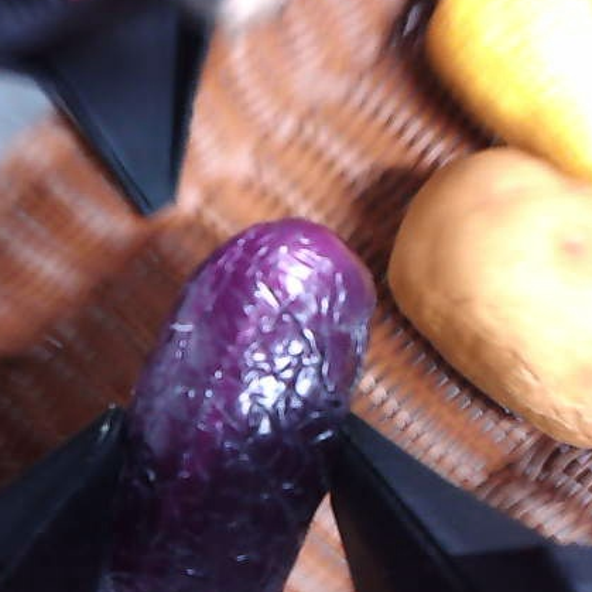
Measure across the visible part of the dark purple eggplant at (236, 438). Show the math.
True size ≈ 3.6 cm
Edge pixels: (131, 407), (326, 465)
Apparent size = √((326 - 131)² + (465 - 407)²) = 203 px
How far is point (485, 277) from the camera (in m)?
0.16
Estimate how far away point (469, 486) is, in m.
0.20
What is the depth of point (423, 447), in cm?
20.4
